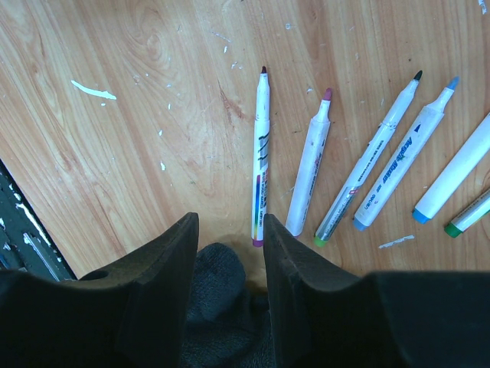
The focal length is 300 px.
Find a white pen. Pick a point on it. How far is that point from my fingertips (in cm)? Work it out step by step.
Where the fingertips would meet: at (229, 221), depth ~ 14.9 cm
White pen: at (431, 115), depth ~ 17.7 cm
Forward = object depth - fingertip depth = 17.7 - 14.9 = 2.8 cm
Right of the fingertips ~ 12.0 cm
Down from the fingertips ~ -6.0 cm
Straight-line distance = sqrt(forward**2 + right**2 + down**2) = sqrt(2.8**2 + 12.0**2 + (-6.0)**2) = 13.7 cm
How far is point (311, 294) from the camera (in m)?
0.049
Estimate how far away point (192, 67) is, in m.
0.194
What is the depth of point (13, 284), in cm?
3.4
